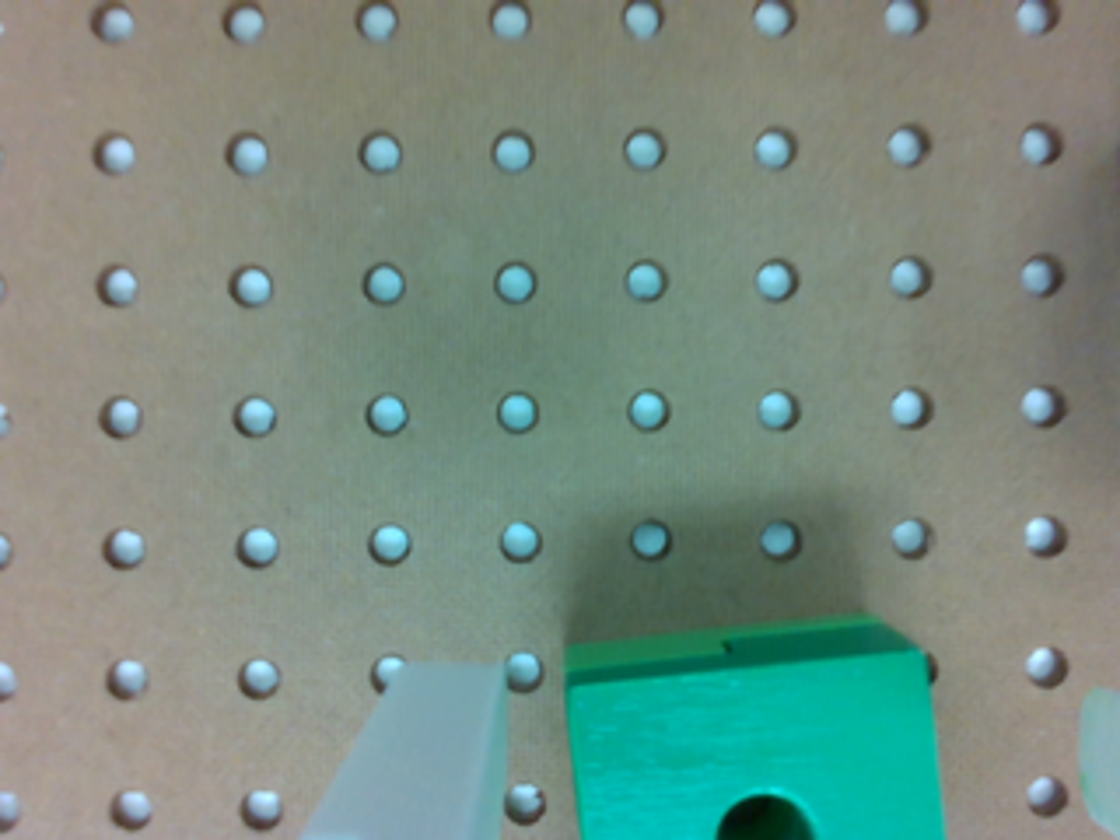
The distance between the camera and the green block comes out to 17.0 centimeters.
